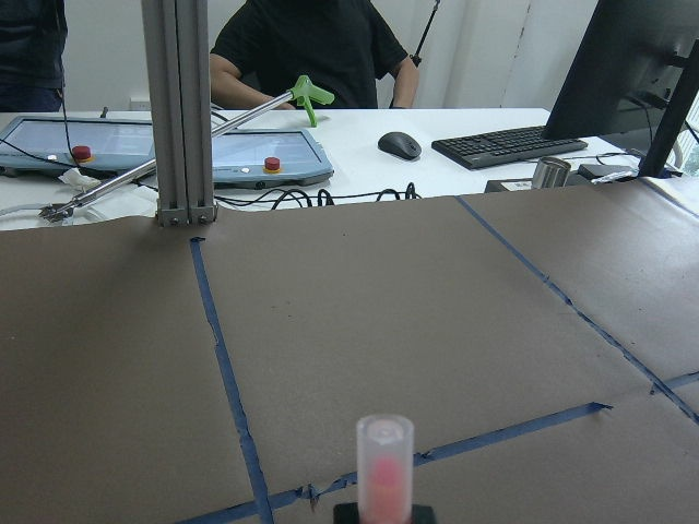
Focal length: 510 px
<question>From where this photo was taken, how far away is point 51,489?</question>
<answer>The depth is 13.4 inches.</answer>
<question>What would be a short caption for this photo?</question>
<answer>Taped brown work surface beside a white desk</answer>
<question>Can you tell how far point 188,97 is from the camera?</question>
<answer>It's roughly 21.1 inches from the lens.</answer>
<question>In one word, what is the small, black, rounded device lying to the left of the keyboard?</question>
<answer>Mouse</answer>
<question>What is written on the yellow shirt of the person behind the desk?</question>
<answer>The shirt is black, with no visible writing.</answer>
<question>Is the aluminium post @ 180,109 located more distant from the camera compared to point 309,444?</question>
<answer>yep</answer>
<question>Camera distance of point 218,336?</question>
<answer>That's 18.9 inches.</answer>
